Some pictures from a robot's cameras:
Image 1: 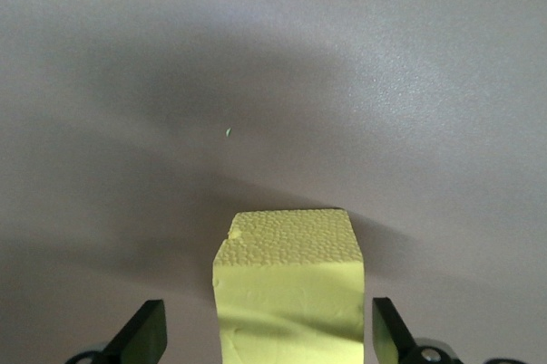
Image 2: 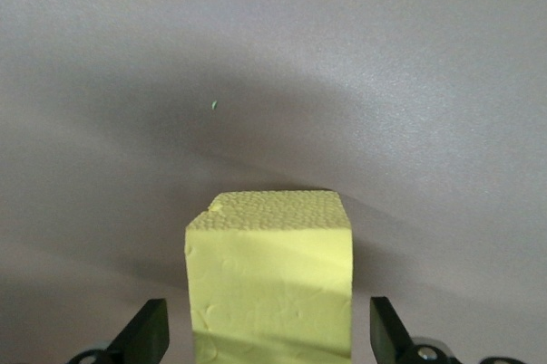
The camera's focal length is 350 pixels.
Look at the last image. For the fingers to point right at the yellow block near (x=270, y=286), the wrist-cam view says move up.
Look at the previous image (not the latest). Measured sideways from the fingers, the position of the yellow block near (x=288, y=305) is 1cm to the right.
